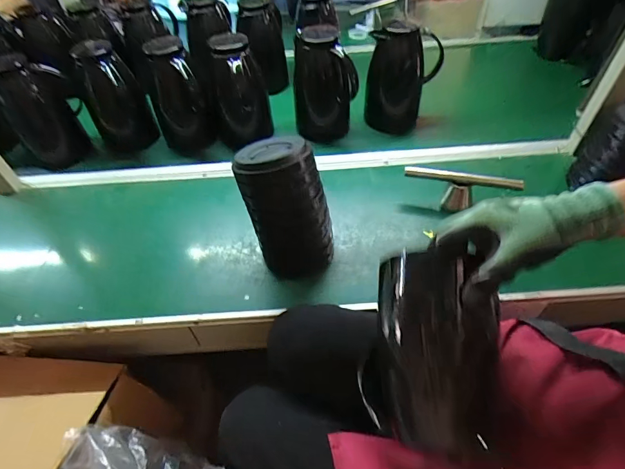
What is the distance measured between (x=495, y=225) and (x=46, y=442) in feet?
2.11

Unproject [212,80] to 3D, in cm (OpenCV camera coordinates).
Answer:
(-20.5, -31.7, 77.1)

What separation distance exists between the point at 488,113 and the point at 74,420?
131.4cm

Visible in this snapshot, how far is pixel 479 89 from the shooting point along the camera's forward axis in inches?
47.05

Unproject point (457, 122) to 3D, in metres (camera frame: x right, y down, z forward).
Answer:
(0.473, -0.368, 1.226)

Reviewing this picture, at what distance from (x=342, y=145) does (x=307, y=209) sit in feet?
1.09

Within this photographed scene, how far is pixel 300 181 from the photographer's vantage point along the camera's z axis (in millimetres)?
553

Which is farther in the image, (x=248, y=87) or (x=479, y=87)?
(x=479, y=87)

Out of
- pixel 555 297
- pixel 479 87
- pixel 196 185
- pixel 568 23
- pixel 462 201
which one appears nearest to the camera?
pixel 555 297

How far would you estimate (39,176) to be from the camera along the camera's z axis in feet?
2.63

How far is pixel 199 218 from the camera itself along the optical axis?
732 mm

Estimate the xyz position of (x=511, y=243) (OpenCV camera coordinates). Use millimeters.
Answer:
(180, 8, 340)

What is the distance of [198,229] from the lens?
2.337 feet

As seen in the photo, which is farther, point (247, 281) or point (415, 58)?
point (415, 58)

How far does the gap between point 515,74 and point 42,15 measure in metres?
1.34

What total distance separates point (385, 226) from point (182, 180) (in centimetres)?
43.6

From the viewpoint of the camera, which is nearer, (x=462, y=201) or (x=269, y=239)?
(x=269, y=239)

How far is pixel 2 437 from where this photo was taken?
20.99 inches

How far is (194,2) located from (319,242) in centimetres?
69.0

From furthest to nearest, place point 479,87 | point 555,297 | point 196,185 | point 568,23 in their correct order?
point 479,87
point 568,23
point 196,185
point 555,297

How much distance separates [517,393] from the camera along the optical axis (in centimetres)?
40.8

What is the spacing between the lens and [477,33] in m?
1.15

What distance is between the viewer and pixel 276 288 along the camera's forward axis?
612 mm
